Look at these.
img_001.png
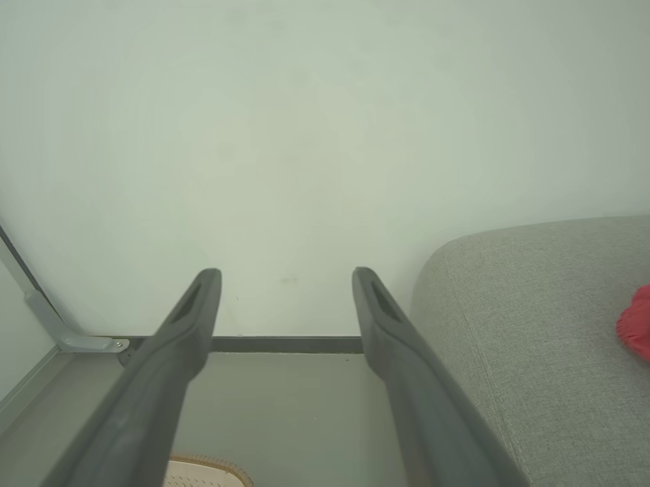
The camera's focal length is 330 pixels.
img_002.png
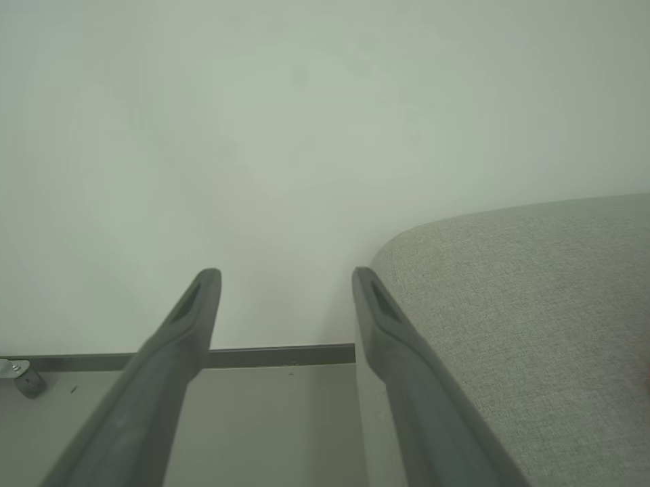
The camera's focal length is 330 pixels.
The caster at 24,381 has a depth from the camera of 60 cm.
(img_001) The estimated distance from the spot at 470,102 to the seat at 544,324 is 32 cm.
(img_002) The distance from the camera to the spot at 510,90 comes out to 37 cm.
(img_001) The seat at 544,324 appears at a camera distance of 31 cm.
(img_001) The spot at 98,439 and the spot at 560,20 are 57 cm apart.
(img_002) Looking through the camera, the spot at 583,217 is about 31 cm away.
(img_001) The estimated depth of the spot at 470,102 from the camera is 48 cm.
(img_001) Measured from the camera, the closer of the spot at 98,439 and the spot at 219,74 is the spot at 98,439.
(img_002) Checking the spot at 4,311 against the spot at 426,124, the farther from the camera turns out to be the spot at 4,311.
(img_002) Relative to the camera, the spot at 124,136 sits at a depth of 41 cm.
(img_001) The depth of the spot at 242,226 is 63 cm.
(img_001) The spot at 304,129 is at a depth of 53 cm.
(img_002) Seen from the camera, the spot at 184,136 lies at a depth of 41 cm.
